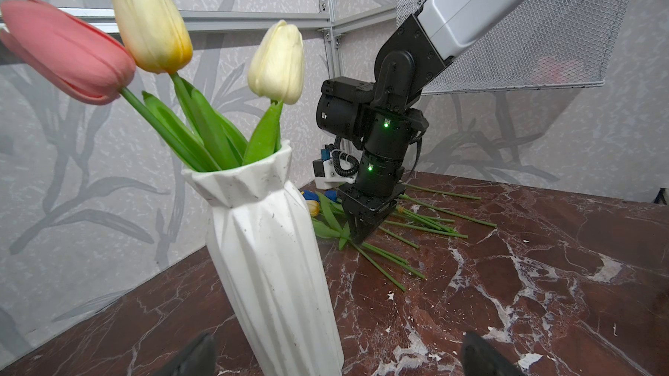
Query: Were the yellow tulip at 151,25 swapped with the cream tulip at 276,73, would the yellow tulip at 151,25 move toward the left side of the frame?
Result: no
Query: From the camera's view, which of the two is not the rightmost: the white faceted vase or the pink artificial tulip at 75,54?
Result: the pink artificial tulip
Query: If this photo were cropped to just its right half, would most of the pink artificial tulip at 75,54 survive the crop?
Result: no
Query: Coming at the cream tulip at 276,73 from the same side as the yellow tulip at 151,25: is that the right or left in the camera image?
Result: left
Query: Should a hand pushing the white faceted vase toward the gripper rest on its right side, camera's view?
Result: no
